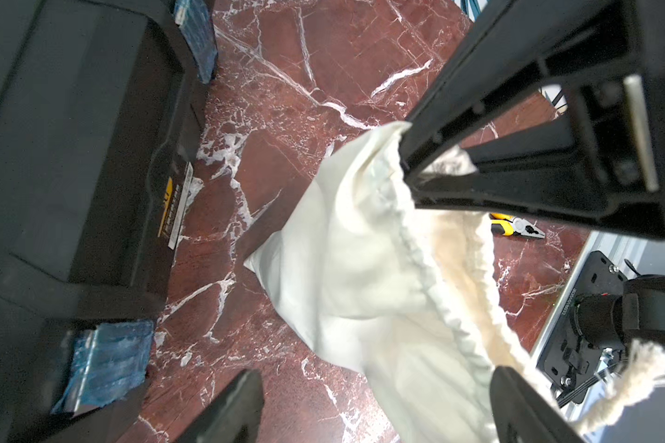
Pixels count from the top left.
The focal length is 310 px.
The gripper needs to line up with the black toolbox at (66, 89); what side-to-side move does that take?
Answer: 17.7 cm to the left, approximately.
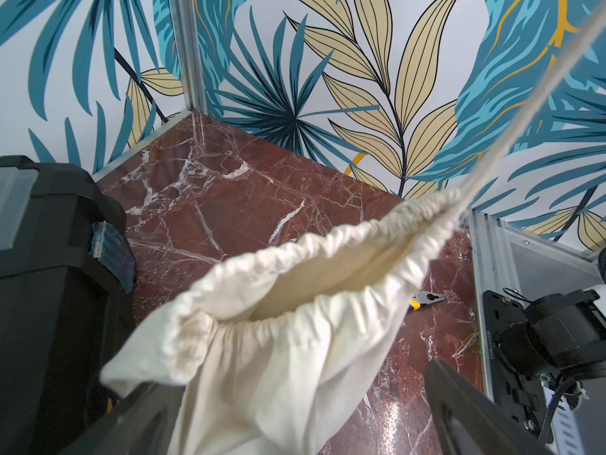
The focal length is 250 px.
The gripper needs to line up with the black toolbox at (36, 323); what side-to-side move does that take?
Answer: 17.6 cm to the left, approximately.
